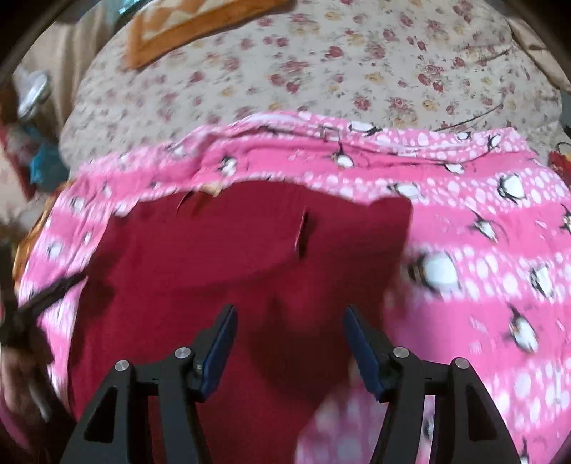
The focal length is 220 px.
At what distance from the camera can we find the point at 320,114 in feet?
0.959

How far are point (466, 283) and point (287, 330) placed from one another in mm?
168

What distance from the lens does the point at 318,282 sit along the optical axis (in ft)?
0.545

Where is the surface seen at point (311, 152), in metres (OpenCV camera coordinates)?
(0.035, -0.151, 0.304)

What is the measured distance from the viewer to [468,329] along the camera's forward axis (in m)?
0.126

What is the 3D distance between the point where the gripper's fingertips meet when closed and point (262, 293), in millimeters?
48

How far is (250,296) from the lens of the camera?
0.173 meters

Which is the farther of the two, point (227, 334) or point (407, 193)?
point (407, 193)

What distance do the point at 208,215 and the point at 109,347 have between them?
21.3 centimetres

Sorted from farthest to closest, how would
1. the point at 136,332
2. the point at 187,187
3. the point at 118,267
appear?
the point at 187,187 → the point at 118,267 → the point at 136,332

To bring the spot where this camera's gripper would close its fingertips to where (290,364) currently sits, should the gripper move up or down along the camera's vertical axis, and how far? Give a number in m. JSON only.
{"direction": "down", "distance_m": 0.043}

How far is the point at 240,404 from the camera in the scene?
5.11 inches

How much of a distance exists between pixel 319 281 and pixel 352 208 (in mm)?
97

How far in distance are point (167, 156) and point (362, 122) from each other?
348 mm

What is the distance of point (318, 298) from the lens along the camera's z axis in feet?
0.527

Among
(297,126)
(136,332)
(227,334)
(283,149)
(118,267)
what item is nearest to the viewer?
(227,334)

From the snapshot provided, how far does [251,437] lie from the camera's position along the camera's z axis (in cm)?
11.5

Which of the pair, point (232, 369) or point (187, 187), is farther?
point (187, 187)

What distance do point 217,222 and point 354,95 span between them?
0.286 meters

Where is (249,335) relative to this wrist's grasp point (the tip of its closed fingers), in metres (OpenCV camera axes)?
(-0.030, 0.025, 0.027)

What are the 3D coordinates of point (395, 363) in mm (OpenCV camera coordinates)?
(40, 41, 68)

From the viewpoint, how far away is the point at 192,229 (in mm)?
250

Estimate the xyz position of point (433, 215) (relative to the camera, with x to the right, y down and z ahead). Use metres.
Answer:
(0.172, -0.045, 0.217)

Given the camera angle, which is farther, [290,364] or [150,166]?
[150,166]

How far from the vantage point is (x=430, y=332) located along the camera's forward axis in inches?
5.46

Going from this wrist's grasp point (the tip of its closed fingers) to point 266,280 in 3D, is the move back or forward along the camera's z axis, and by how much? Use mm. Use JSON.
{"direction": "forward", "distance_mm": 49}

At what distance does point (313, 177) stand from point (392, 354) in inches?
10.51
